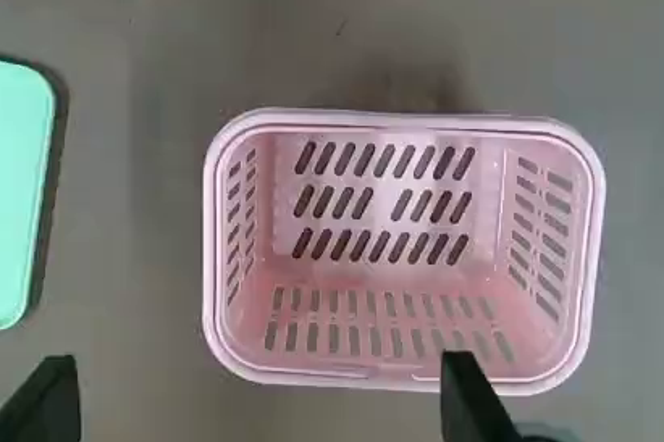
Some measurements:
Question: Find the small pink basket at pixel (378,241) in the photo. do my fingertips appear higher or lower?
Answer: Lower

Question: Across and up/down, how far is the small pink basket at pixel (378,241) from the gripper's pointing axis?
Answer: Right by 3.2 inches and down by 3.6 inches

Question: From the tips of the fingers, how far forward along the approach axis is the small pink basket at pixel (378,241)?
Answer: 16.8 inches

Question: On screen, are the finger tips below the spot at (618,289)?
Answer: Yes

